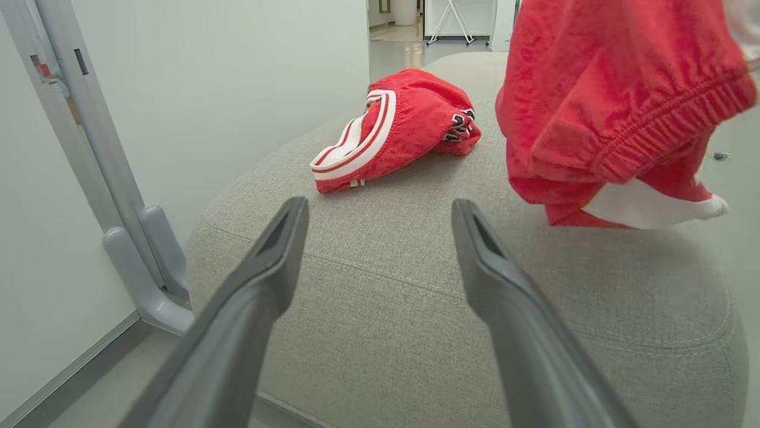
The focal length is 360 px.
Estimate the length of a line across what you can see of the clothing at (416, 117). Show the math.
Actual span ≈ 15.2 cm
Endpoints: (337, 141), (470, 101)
Span in pixels = √((470 − 337)² + (141 − 101)²) = 139 px
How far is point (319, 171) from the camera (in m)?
0.35
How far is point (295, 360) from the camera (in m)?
0.35
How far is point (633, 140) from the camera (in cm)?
16.1
